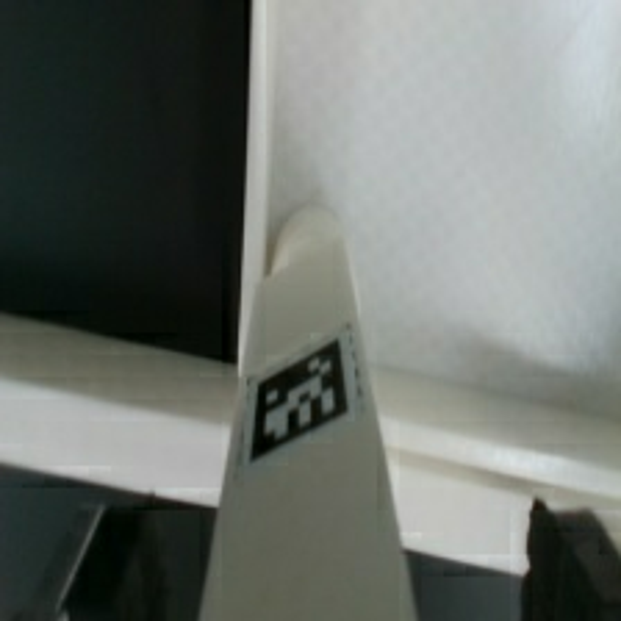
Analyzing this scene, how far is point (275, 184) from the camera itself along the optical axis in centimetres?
17.2

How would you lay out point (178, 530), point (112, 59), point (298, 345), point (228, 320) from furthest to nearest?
1. point (178, 530)
2. point (228, 320)
3. point (112, 59)
4. point (298, 345)

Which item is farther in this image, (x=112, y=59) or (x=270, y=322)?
(x=112, y=59)

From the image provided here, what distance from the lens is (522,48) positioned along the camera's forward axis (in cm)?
16.3

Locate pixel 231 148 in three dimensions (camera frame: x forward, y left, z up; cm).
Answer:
(17.0, 3.2, 3.4)

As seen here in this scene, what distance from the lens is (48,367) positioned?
164mm

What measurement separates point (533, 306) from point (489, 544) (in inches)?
2.30

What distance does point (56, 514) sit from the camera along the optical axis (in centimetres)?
20.4

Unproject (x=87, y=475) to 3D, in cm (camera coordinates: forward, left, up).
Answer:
(16.4, 8.5, -3.6)

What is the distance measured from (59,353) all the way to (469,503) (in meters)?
0.163

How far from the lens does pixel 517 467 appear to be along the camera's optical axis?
16.9cm

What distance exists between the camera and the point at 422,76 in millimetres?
165

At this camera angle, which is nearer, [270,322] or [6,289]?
[270,322]

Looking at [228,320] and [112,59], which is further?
[228,320]

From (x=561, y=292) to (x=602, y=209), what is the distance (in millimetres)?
24

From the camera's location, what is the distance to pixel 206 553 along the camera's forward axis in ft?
0.684

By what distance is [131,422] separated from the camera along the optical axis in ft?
0.527

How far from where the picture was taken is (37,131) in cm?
16.8

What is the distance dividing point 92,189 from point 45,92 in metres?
0.025

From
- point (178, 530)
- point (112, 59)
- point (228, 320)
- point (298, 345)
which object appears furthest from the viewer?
point (178, 530)

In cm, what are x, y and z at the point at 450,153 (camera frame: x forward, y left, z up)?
(17.0, -5.3, 3.3)

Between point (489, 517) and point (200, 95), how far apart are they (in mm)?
144

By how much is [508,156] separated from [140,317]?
15.3 centimetres
